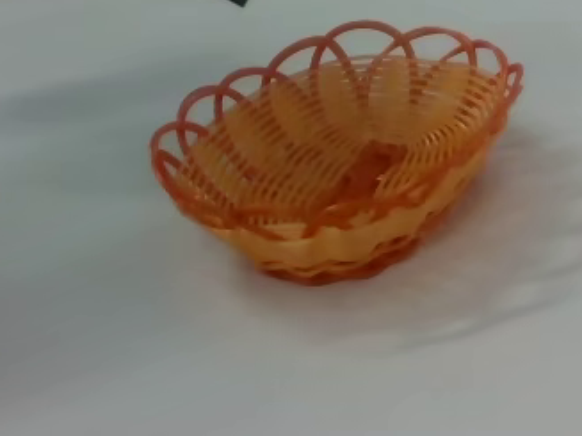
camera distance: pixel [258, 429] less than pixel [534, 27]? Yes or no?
Yes
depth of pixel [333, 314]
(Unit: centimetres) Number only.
38.1
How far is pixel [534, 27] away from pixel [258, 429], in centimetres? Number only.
35.5
